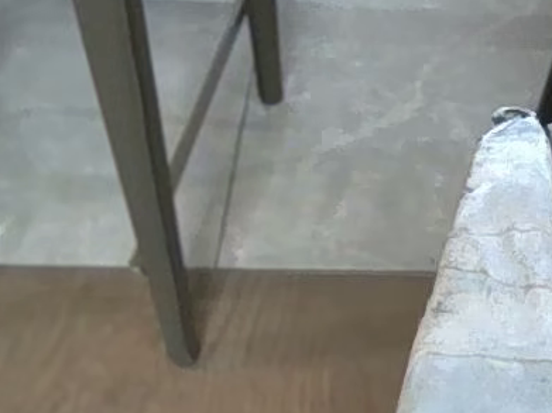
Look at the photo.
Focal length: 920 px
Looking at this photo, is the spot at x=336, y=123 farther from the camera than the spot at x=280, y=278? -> yes
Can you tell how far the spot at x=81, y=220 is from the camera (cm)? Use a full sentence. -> Measured from the camera, the spot at x=81, y=220 is 108.5 cm away.
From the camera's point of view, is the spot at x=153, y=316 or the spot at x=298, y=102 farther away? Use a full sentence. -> Comparing how far the spot at x=298, y=102 and the spot at x=153, y=316 are from the camera, the farther is the spot at x=298, y=102.
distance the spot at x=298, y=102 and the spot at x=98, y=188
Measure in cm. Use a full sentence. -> The real-world distance between the spot at x=298, y=102 and the spot at x=98, y=188 is approximately 27.6 cm.
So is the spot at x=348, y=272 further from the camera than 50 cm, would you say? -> yes
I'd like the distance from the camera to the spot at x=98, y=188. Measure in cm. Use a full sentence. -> Measured from the camera, the spot at x=98, y=188 is 112.3 cm away.
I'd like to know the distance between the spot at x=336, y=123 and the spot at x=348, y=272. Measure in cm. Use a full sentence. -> The distance separating the spot at x=336, y=123 and the spot at x=348, y=272 is roughly 25.7 cm.
